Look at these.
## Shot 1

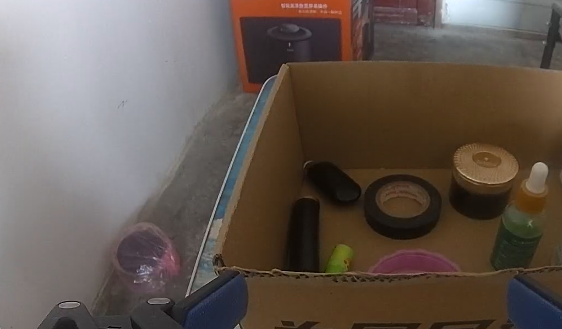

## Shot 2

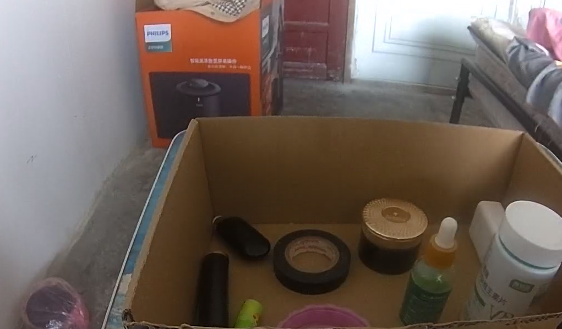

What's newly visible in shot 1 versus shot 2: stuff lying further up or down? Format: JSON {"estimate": "down"}
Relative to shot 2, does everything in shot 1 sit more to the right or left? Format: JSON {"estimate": "right"}
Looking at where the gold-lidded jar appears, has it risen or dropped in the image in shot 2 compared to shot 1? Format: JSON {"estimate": "dropped"}
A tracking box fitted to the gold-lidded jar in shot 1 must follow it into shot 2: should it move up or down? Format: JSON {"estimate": "down"}
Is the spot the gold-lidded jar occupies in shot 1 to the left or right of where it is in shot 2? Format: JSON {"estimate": "right"}
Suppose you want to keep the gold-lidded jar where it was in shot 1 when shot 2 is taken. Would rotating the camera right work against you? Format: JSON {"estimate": "yes"}
